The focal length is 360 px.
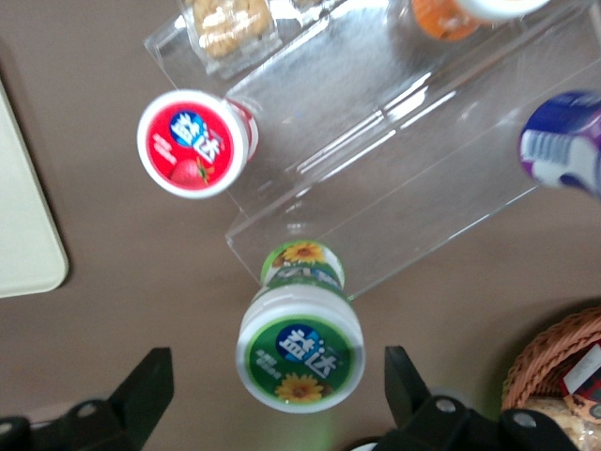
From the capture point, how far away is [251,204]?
0.368 m

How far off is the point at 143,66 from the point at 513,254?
16.23 inches

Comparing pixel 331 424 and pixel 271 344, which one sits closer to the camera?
pixel 271 344

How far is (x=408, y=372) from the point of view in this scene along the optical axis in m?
0.116

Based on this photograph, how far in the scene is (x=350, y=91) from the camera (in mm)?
333

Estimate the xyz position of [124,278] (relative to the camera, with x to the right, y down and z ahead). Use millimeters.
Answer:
(-198, 58, 396)

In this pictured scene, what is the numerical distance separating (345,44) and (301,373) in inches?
11.15

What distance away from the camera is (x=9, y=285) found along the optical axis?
0.397 meters

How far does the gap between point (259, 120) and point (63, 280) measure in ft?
0.921

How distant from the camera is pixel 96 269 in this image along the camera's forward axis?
0.393m

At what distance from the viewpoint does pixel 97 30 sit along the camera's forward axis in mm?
324

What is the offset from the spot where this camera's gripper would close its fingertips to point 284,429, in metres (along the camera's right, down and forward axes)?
(-0.016, 0.203, 0.297)

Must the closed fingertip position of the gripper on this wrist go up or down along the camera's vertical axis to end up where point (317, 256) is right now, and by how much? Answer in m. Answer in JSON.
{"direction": "up", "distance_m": 0.036}

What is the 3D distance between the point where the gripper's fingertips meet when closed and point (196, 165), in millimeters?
101

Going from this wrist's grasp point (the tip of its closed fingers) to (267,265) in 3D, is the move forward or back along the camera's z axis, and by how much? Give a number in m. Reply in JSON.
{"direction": "forward", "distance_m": 0.053}

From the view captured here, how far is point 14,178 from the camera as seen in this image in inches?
14.29

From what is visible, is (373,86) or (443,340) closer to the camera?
(373,86)

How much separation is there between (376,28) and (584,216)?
281mm

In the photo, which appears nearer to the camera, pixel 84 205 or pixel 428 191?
pixel 428 191

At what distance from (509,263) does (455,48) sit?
8.81 inches

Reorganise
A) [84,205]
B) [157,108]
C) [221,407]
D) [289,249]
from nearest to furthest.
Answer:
[157,108] → [289,249] → [84,205] → [221,407]

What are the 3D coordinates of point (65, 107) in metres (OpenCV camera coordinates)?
(-0.230, -0.114, 0.344)

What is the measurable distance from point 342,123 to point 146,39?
0.193 metres

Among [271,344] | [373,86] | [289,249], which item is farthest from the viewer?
[373,86]

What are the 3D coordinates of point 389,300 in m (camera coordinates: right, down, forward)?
(0.093, 0.081, 0.397)

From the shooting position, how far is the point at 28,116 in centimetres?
34.8

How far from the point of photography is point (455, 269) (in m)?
0.385
